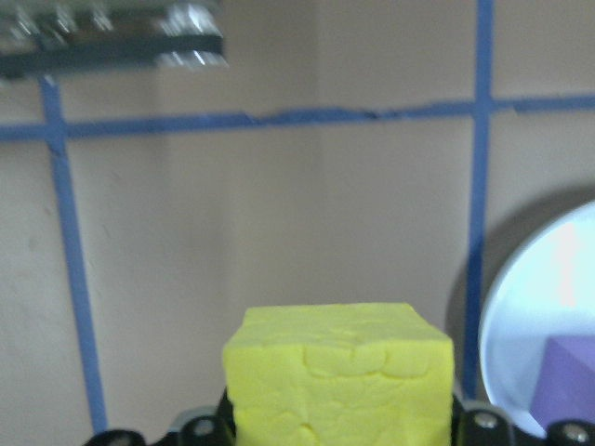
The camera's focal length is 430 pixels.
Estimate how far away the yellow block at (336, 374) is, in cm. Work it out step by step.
Real size ≈ 6.0 cm
Edge pixels: (225, 374), (453, 374)
Size in pixels = 453 − 225 = 228 px
Distance = focal length × real size / size in pixels = 430 × 6.0 / 228 = 11.3 cm
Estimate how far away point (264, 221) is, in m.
0.28
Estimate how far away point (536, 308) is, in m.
0.30
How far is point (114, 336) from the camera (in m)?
0.29
